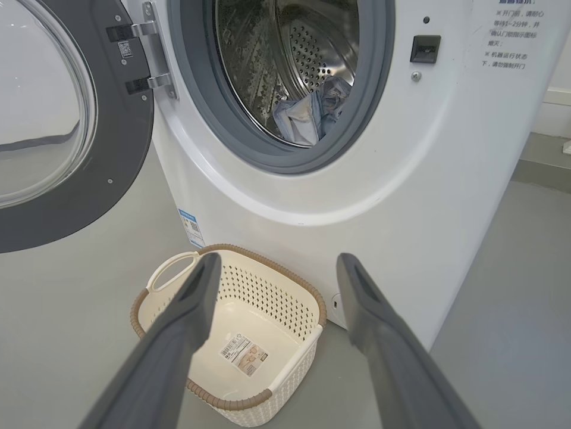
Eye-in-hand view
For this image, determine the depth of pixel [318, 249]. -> About 44.1 cm
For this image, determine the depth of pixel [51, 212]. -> About 42.4 cm
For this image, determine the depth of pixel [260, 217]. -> About 48.4 cm
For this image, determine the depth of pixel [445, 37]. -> About 23.0 cm
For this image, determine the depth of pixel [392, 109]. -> About 28.6 cm
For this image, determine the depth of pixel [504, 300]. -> About 56.6 cm
